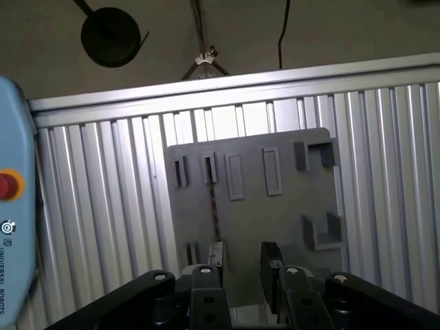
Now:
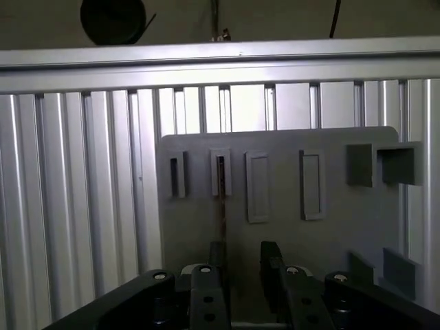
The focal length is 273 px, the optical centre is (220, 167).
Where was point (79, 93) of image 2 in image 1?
[109, 122]
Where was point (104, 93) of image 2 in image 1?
[125, 120]
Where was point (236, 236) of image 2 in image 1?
[223, 210]
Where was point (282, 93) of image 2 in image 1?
[247, 110]
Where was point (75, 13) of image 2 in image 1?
[76, 37]
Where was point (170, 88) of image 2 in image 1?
[170, 113]
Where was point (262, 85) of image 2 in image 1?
[233, 106]
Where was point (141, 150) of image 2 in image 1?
[154, 157]
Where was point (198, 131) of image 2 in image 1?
[192, 140]
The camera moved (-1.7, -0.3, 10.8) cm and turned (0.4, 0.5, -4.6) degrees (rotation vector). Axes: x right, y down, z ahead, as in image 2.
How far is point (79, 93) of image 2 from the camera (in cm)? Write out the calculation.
Same point in image 1: (109, 122)
Lens distortion: small
Corrected for the turn = (109, 122) rotated by (-0.4, -0.5, 4.6) degrees = (110, 115)
Shift in x = 110 - 79 = 31 px
Pixels from centre = 110 - 220 = -110 px
Depth = (focal length × move right - pixels from centre × move ahead) / shift = (273 × (-1.7) - (-110) × 10.8) / 31 = (-464.1 - (-1188)) / 31 = 723.9 / 31 = 23.4 cm
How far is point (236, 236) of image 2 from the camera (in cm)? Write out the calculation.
Same point in image 1: (223, 210)
Lens distortion: small
Corrected for the turn = (223, 210) rotated by (-0.4, -0.5, 4.6) degrees = (217, 212)
Shift in y = 212 - 236 = -24 px
Pixels from centre = 212 - 167 = 45 px
Depth = (focal length × move down - pixels from centre × move ahead) / shift = (273 × (-0.3) - 45 × 10.8) / (-24) = (-81.9 - 486) / (-24) = -567.9 / (-24) = 23.7 cm
